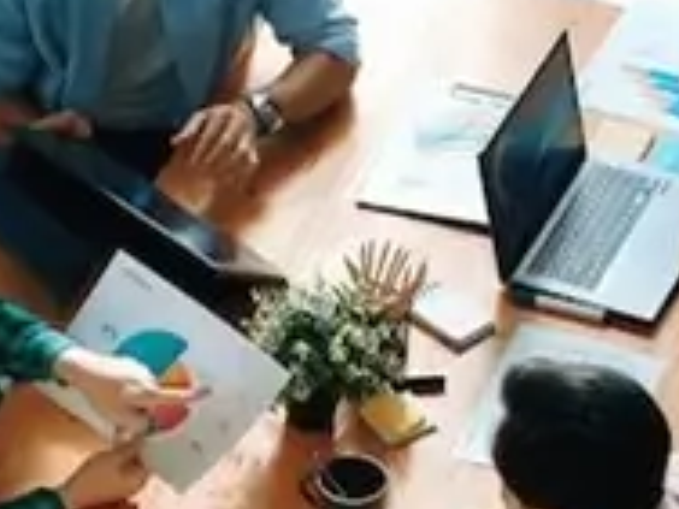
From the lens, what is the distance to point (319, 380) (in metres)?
3.22

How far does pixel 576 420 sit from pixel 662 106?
113cm

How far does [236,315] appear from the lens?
133 inches

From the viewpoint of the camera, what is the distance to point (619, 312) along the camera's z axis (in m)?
3.46

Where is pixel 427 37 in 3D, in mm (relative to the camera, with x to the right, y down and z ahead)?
(112, -273, 3921)

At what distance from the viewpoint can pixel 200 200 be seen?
142 inches

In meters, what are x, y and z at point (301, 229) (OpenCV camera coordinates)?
(-0.04, -0.03, 3.56)

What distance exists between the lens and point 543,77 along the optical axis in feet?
11.6

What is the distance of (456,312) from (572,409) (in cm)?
71

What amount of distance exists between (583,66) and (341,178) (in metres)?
0.40

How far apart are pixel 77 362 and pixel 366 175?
0.55 m

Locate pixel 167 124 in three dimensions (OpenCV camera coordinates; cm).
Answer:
(-21, -16, 389)

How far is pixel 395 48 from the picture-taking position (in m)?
3.90

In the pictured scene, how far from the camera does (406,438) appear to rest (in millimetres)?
3252

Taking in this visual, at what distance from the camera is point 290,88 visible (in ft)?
12.3

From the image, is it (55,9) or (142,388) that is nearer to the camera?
(142,388)

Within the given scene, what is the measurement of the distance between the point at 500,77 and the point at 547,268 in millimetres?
405

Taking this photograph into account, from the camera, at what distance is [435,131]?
3.74 m

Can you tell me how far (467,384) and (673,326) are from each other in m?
0.27
